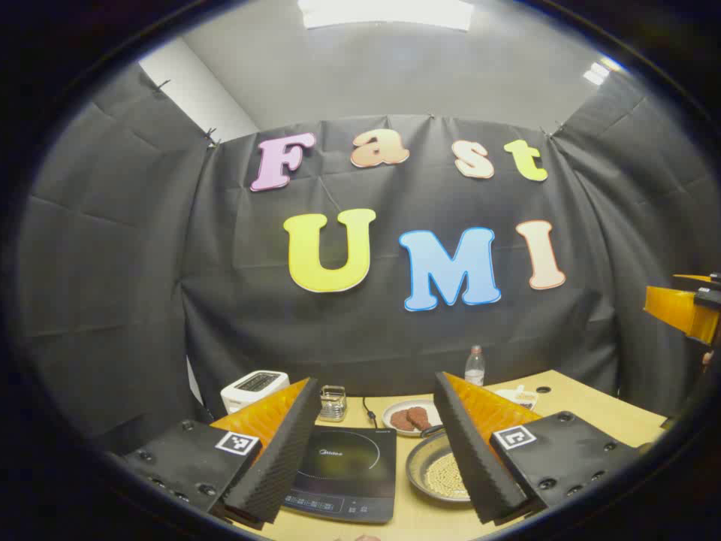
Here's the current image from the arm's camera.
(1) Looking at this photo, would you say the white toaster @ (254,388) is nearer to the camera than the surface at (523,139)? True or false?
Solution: true
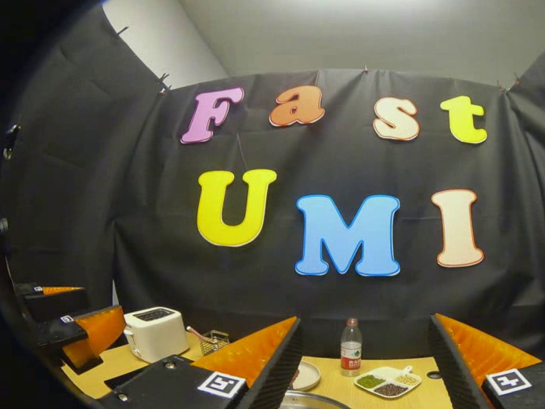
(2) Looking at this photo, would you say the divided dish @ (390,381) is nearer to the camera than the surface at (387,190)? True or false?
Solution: true
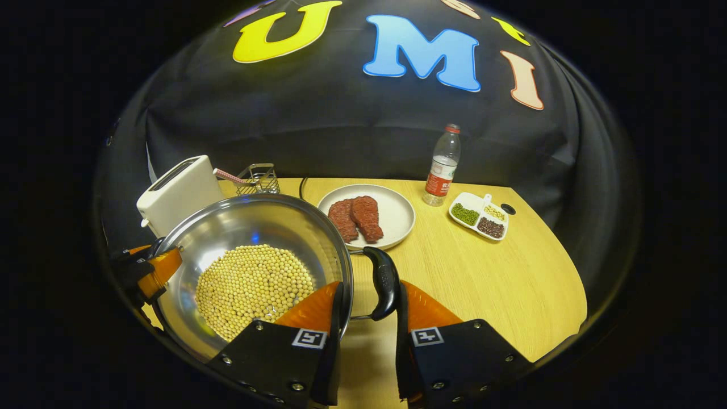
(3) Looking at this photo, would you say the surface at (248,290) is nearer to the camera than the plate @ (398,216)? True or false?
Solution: true
